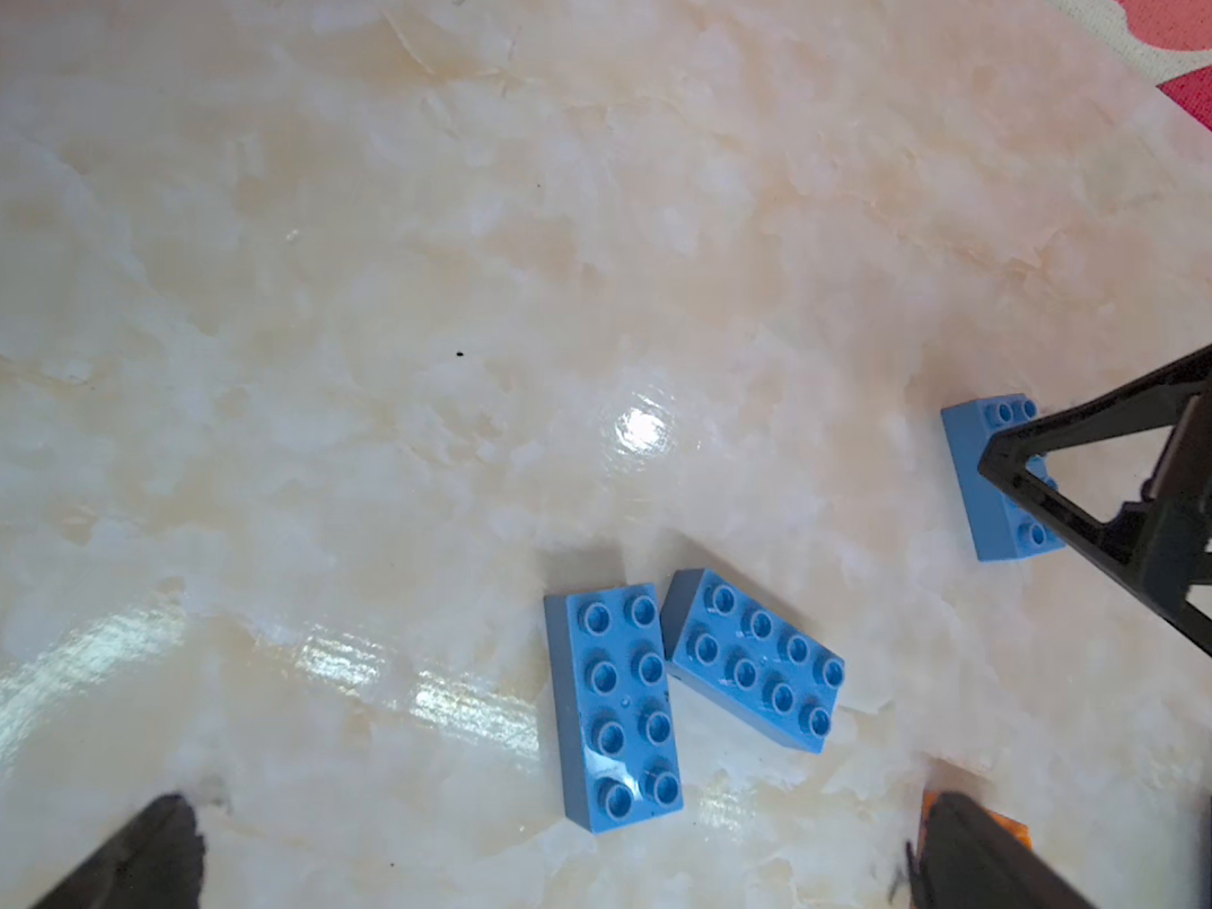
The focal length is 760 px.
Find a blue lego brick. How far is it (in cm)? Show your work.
Pixel: (741, 655)
Opposite edges: (719, 705), (779, 616)
Size in pixels = √((779 - 719)² + (705 - 616)²) = 107 px
Actual size ≈ 3.4 cm
Depth = focal length · actual size / size in pixels = 760 · 3.4 / 107 = 24.1 cm
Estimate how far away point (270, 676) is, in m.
0.212
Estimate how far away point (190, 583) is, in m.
0.210
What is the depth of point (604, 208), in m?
0.294
